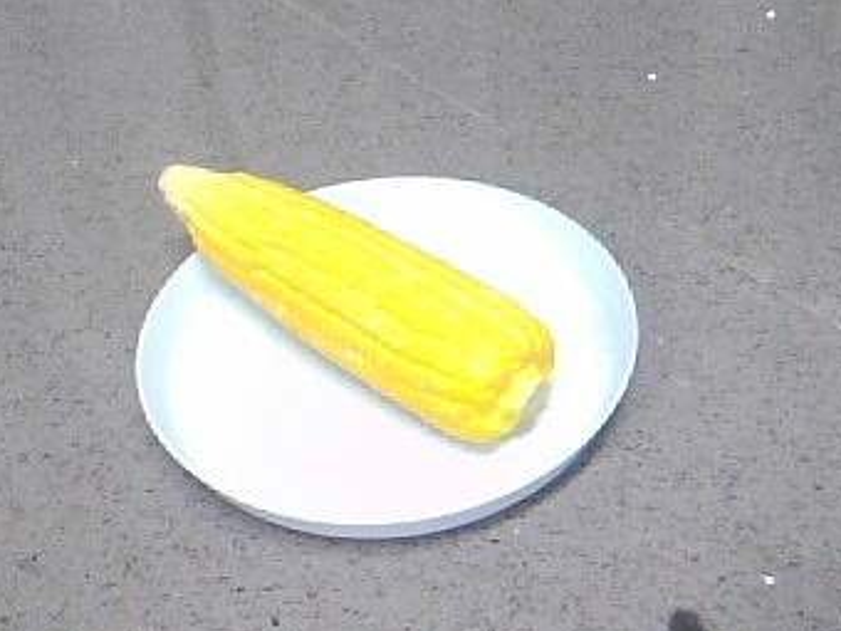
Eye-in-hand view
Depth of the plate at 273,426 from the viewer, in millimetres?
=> Somewhere near 439 mm.
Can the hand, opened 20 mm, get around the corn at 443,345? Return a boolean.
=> false
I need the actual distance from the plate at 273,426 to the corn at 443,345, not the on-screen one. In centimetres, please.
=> My estimate is 7.6 cm.
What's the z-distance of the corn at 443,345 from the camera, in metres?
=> The camera is 0.401 m from the corn at 443,345.
